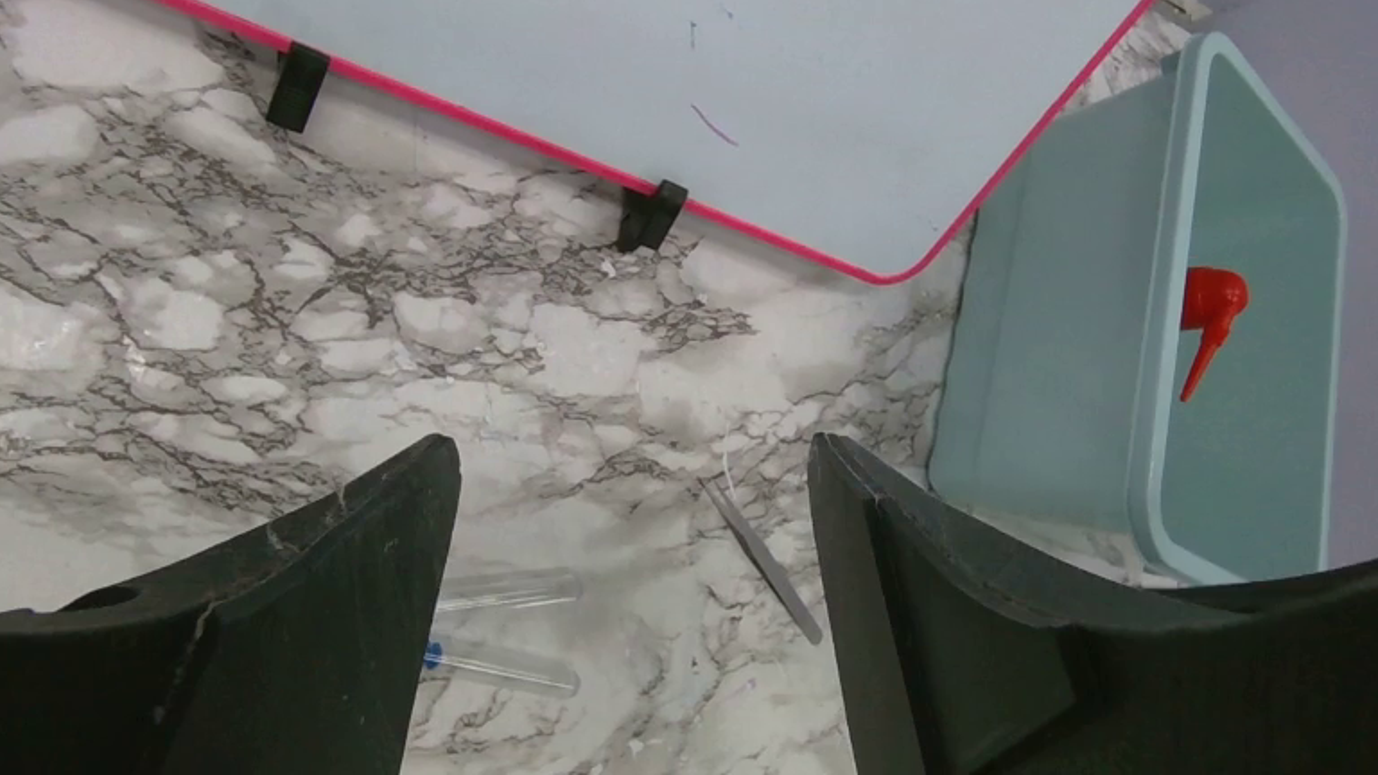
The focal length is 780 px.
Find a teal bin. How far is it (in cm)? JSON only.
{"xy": [1172, 182], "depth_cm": 38.7}
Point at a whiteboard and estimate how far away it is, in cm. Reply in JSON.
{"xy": [811, 65], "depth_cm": 32.4}
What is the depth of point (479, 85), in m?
0.30
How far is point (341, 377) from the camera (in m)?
0.30
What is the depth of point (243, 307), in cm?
28.1
